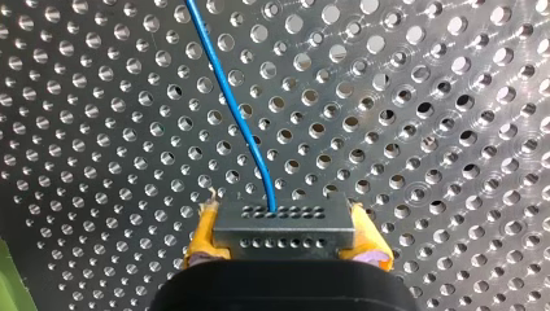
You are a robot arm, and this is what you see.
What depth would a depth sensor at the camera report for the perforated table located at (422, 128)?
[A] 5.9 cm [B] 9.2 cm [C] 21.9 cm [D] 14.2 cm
C
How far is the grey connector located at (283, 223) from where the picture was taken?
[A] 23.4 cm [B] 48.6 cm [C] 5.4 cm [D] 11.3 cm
D
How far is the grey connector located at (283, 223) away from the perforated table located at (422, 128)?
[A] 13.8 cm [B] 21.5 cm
A
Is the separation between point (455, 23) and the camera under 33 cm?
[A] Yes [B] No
A
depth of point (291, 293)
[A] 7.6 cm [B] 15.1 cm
A
